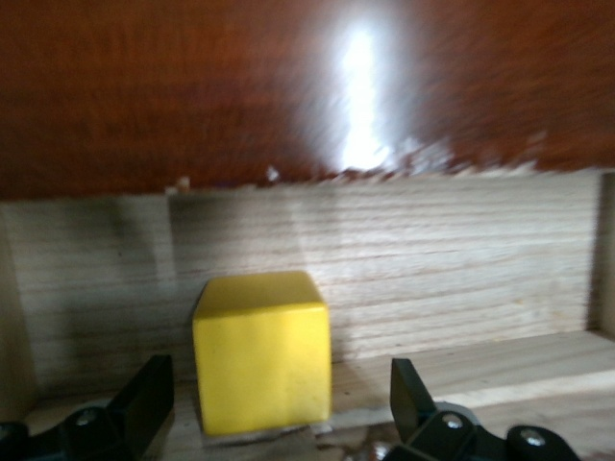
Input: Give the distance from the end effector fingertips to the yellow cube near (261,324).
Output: 38 millimeters.
